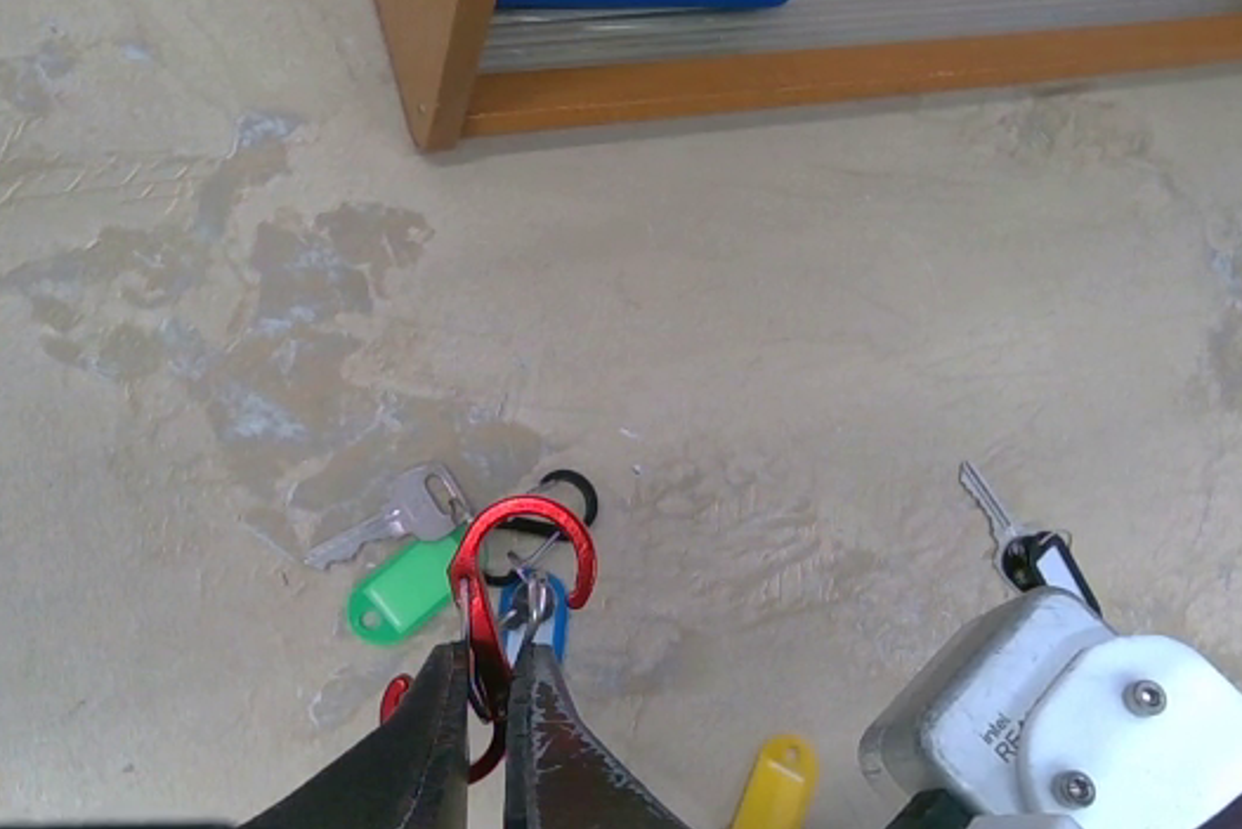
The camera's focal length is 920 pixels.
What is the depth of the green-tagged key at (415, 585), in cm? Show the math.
Actual size: about 2.1 cm
Endpoints: (390, 560), (438, 609)
Size in the image = sqrt((438 - 390)^2 + (609 - 560)^2) = 69 px
Distance = focal length * actual size / size in the image = 920 * 2.1 / 69 = 28.0 cm
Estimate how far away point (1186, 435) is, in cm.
38.1
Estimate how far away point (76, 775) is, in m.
0.26
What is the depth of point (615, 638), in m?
0.30
